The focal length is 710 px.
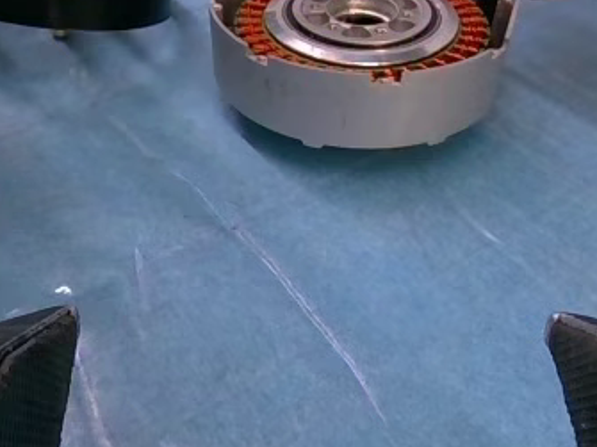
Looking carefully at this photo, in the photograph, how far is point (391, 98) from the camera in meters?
0.199

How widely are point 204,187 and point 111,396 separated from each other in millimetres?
73

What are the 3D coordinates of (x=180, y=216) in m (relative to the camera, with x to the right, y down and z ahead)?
(-0.033, -0.002, 0.195)

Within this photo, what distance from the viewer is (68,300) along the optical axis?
6.71 inches

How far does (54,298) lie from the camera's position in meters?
0.171

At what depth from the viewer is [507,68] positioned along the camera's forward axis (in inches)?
10.10

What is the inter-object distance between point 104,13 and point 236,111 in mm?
56

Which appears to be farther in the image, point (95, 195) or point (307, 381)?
point (95, 195)

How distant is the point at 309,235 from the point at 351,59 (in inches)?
2.09

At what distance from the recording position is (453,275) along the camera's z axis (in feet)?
0.602

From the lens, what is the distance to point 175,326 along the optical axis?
0.166 m

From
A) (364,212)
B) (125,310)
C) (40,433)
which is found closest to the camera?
(40,433)

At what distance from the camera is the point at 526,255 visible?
0.190 m

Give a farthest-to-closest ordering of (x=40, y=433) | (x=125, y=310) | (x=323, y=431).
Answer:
(x=125, y=310)
(x=323, y=431)
(x=40, y=433)

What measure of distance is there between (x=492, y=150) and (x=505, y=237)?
0.125 feet

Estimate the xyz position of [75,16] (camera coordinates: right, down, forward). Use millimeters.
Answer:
(-74, -69, 231)

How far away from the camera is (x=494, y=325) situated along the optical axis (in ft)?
0.566

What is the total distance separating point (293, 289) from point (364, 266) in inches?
0.79

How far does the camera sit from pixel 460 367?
0.535 ft

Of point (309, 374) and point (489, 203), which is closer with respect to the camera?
point (309, 374)

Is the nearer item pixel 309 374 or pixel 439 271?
pixel 309 374

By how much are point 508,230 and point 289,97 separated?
0.071 metres

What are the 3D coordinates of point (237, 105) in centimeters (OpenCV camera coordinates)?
(-1.9, -3.6, 21.7)
